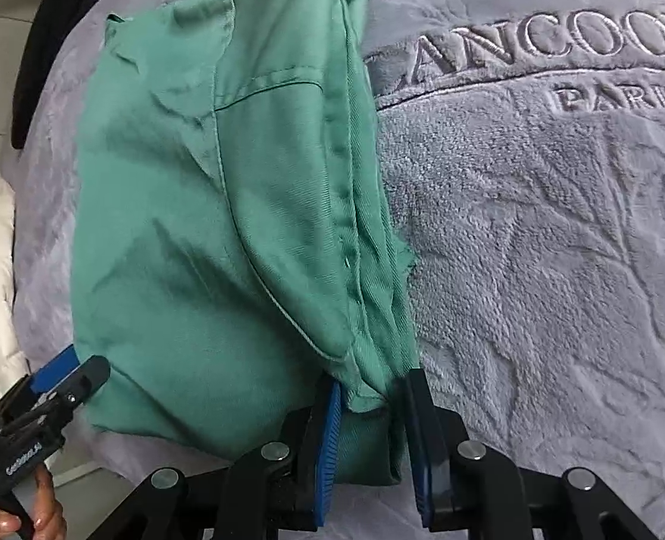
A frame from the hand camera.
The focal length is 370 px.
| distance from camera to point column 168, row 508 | 6 centimeters |
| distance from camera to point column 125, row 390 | 20 centimeters |
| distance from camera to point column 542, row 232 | 11 centimeters |
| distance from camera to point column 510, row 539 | 4 centimeters |
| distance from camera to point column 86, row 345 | 22 centimeters |
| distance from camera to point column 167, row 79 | 18 centimeters |
